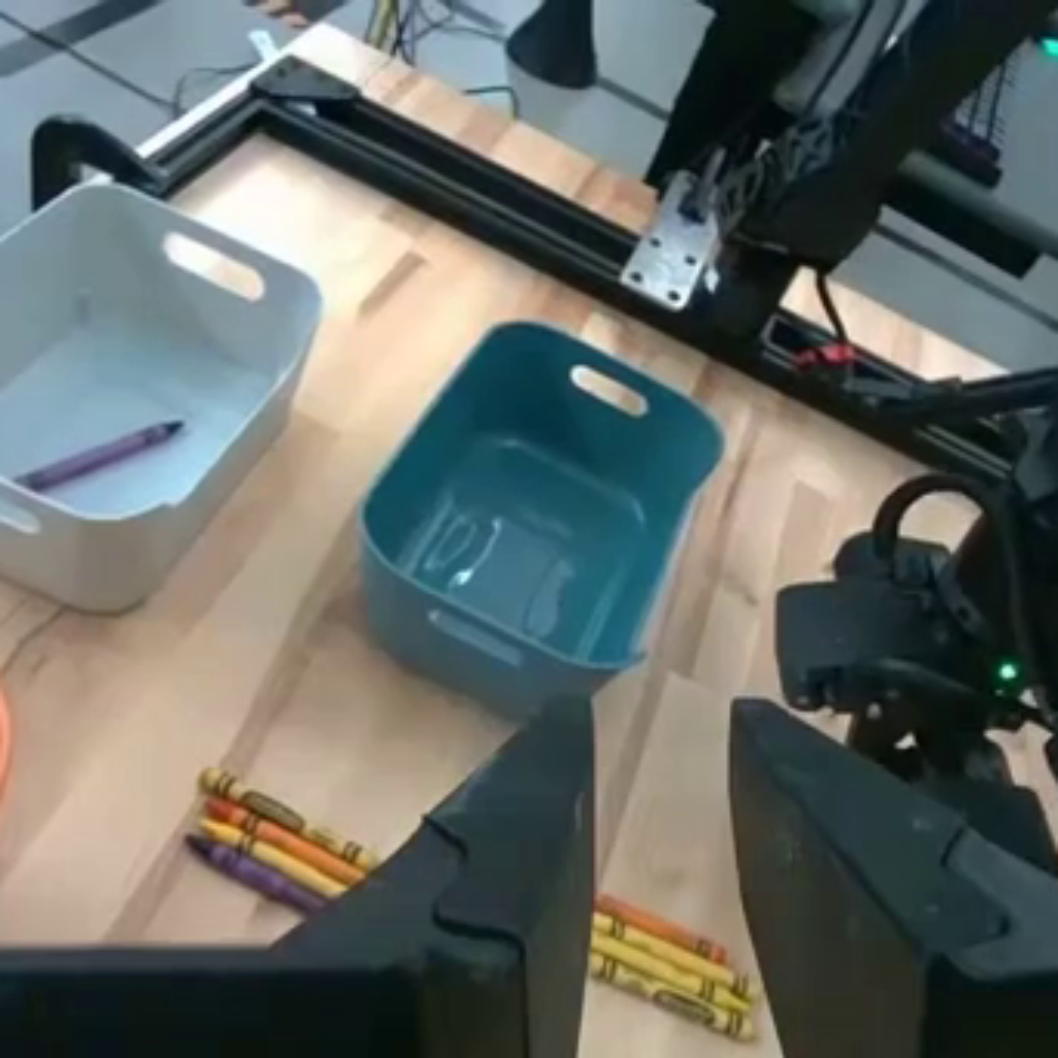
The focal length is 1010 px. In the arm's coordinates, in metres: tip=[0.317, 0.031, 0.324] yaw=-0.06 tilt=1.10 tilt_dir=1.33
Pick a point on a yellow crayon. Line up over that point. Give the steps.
Yellow crayon: at (728, 1022)
Spot straight below the gripper: below the picture
Error right in the picture: about 0.172 m
Error up in the picture: about 0.079 m
Picture right, in the arm's axes = (cos(yaw), sin(yaw)) = (cos(-0.06), sin(-0.06)) = (0.998, -0.060)
Picture up, in the arm's axes = (-sin(yaw), cos(yaw)) = (0.060, 0.998)
Move = error right * picture right + error up * picture up = 0.172 * (0.998, -0.060) + 0.079 * (0.060, 0.998) = (0.176, 0.069) m
Goal = tip + move = (0.317, 0.031) + (0.176, 0.069) = (0.493, 0.100) m
Distance to move = sqrt(0.176^2 + 0.069^2) = 0.189 m
Lined up before moving (within 0.02 m)? 0.189 >= 0.02, so no
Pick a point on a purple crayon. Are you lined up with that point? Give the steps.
Purple crayon: at (233, 864)
Spot straight below the gripper: below the picture
Error right in the picture: about -0.045 m
Error up in the picture: about 0.118 m
Picture right, in the arm's axes = (cos(yaw), sin(yaw)) = (cos(-0.06), sin(-0.06)) = (0.998, -0.060)
Picture up, in the arm's axes = (-sin(yaw), cos(yaw)) = (0.060, 0.998)
Move = error right * picture right + error up * picture up = -0.045 * (0.998, -0.060) + 0.118 * (0.060, 0.998) = (-0.038, 0.120) m
Goal = tip + move = (0.317, 0.031) + (-0.038, 0.120) = (0.279, 0.151) m
Distance to move = sqrt((-0.038)^2 + 0.120^2) = 0.126 m
Lined up (within 0.02 m)? 0.126 >= 0.02, so no
